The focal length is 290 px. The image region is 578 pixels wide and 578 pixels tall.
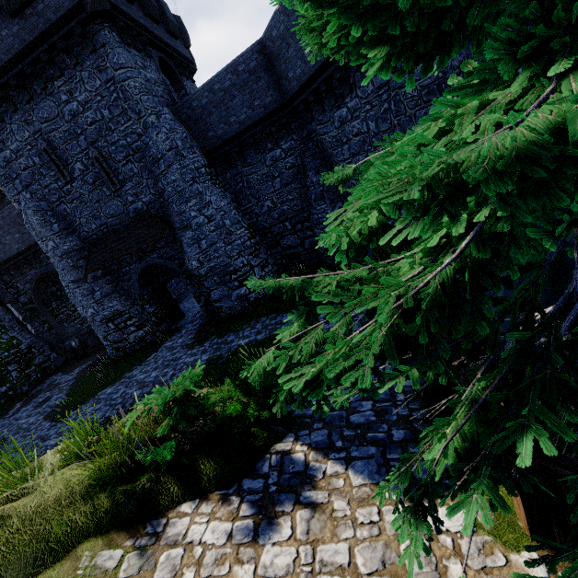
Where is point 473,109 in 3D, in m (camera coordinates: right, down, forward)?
(1.17, -1.14, 1.87)

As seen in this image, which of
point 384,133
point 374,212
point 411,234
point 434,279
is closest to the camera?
point 411,234

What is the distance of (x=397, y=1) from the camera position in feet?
6.44

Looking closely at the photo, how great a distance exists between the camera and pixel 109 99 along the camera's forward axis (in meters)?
13.5

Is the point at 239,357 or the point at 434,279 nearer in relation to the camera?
the point at 434,279

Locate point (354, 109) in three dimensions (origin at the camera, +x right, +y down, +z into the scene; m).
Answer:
(2.44, -6.67, 10.94)

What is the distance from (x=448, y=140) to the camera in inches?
73.2

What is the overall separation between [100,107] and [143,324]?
11481mm

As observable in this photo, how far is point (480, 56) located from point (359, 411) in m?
5.03

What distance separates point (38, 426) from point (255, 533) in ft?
54.2

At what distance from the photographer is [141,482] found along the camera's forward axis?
4.39 m

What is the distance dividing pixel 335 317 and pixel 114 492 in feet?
14.6

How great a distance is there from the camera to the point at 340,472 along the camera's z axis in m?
4.15

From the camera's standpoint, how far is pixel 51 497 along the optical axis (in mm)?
4461

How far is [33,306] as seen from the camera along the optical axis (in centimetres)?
2287

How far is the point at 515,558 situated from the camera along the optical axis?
274 cm

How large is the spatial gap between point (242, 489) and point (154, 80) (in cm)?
1806

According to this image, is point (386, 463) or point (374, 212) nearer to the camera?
point (374, 212)

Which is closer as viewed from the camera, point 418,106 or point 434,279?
point 434,279

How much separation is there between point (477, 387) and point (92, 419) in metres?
14.6

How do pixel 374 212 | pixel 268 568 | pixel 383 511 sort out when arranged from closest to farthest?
pixel 374 212 < pixel 268 568 < pixel 383 511

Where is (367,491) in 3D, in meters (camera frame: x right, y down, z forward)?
(1.01, 2.60, 3.78)

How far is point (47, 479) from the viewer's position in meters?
4.81
